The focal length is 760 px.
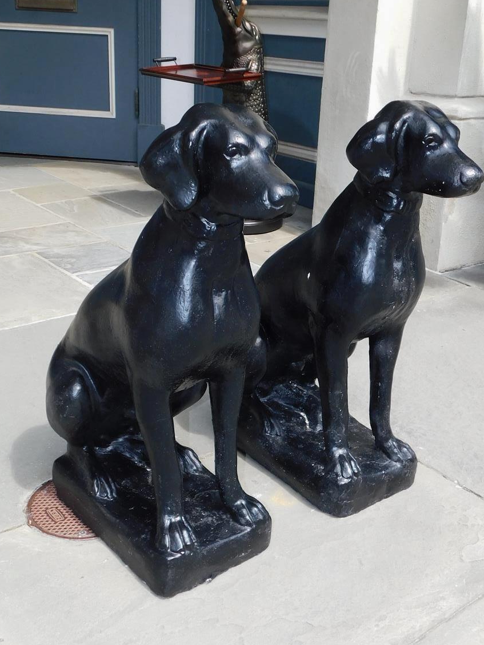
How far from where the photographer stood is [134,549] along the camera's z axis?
1.81 metres

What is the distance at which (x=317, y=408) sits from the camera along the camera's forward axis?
8.01 feet

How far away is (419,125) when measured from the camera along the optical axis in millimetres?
1746

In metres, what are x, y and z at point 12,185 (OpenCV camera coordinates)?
(-1.78, -1.06, 5.98)

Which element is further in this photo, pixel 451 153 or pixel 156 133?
pixel 156 133

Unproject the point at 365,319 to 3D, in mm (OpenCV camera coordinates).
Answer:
(319, -8, 1941)

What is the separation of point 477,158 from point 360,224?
2758mm

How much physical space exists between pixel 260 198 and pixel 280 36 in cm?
481

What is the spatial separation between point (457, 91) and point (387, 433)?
264 cm

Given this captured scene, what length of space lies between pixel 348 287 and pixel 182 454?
2.17ft

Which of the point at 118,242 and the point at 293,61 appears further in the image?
the point at 293,61

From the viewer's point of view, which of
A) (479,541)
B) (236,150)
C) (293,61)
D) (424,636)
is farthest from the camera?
(293,61)

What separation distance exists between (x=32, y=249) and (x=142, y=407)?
9.91ft

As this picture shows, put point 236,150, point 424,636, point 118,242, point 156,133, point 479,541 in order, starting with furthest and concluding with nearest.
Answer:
point 156,133 > point 118,242 > point 479,541 > point 424,636 > point 236,150

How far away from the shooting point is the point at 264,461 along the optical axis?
2329 mm

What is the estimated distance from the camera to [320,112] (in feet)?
15.4

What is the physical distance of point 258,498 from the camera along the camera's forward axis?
2.20 metres

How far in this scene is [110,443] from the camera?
2126 millimetres

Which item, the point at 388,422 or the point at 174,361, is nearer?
the point at 174,361

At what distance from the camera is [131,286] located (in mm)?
1632

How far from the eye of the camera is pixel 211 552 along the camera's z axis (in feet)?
5.93

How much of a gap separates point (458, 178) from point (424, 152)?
10cm

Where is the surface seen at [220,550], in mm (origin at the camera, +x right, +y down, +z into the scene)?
(-53, 554, 1824)
